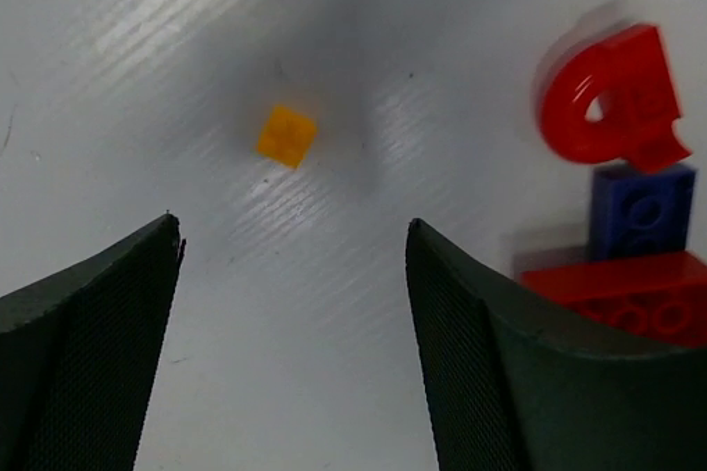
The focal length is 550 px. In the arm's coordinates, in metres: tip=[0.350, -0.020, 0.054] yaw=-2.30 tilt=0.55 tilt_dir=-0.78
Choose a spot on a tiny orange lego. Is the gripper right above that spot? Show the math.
Tiny orange lego: at (288, 136)
Going straight down, the gripper lands at: (292, 170)
Error right in the picture ~ -0.001 m
Error up in the picture ~ 0.014 m
Picture right, in the arm's axes = (cos(yaw), sin(yaw)) = (cos(-2.30), sin(-2.30)) = (-0.666, -0.746)
Picture up, in the arm's axes = (-sin(yaw), cos(yaw)) = (0.746, -0.666)
Move = error right * picture right + error up * picture up = -0.001 * (-0.666, -0.746) + 0.014 * (0.746, -0.666) = (0.011, -0.009) m
Goal = tip + move = (0.350, -0.020) + (0.011, -0.009) = (0.361, -0.029) m
Length of the move = sqrt(0.011**2 + (-0.009)**2) = 0.014 m
Lined up (within 0.02 m)? 0.014 < 0.02, so yes
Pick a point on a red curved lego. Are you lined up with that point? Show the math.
Red curved lego: at (606, 97)
Going straight down, the gripper lands at: (292, 170)
Error right in the picture ~ 0.105 m
Error up in the picture ~ 0.028 m
Picture right, in the arm's axes = (cos(yaw), sin(yaw)) = (cos(-2.30), sin(-2.30)) = (-0.666, -0.746)
Picture up, in the arm's axes = (-sin(yaw), cos(yaw)) = (0.746, -0.666)
Move = error right * picture right + error up * picture up = 0.105 * (-0.666, -0.746) + 0.028 * (0.746, -0.666) = (-0.049, -0.097) m
Goal = tip + move = (0.350, -0.020) + (-0.049, -0.097) = (0.301, -0.117) m
Length of the move = sqrt((-0.049)**2 + (-0.097)**2) = 0.109 m
Lined up (within 0.02 m)? 0.109 >= 0.02, so no
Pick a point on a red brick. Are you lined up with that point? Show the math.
Red brick: at (627, 292)
Going straight down, the gripper lands at: (292, 170)
Error right in the picture ~ 0.113 m
Error up in the picture ~ -0.033 m
Picture right, in the arm's axes = (cos(yaw), sin(yaw)) = (cos(-2.30), sin(-2.30)) = (-0.666, -0.746)
Picture up, in the arm's axes = (-sin(yaw), cos(yaw)) = (0.746, -0.666)
Move = error right * picture right + error up * picture up = 0.113 * (-0.666, -0.746) + (-0.033) * (0.746, -0.666) = (-0.100, -0.062) m
Goal = tip + move = (0.350, -0.020) + (-0.100, -0.062) = (0.250, -0.082) m
Length of the move = sqrt((-0.100)**2 + (-0.062)**2) = 0.118 m
Lined up (within 0.02 m)? 0.118 >= 0.02, so no
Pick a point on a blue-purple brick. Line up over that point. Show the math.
Blue-purple brick: at (643, 209)
Going straight down, the gripper lands at: (292, 170)
Error right in the picture ~ 0.127 m
Error up in the picture ~ -0.013 m
Picture right, in the arm's axes = (cos(yaw), sin(yaw)) = (cos(-2.30), sin(-2.30)) = (-0.666, -0.746)
Picture up, in the arm's axes = (-sin(yaw), cos(yaw)) = (0.746, -0.666)
Move = error right * picture right + error up * picture up = 0.127 * (-0.666, -0.746) + (-0.013) * (0.746, -0.666) = (-0.094, -0.086) m
Goal = tip + move = (0.350, -0.020) + (-0.094, -0.086) = (0.256, -0.106) m
Length of the move = sqrt((-0.094)**2 + (-0.086)**2) = 0.127 m
Lined up to begin with (within 0.02 m)? 0.127 >= 0.02, so no
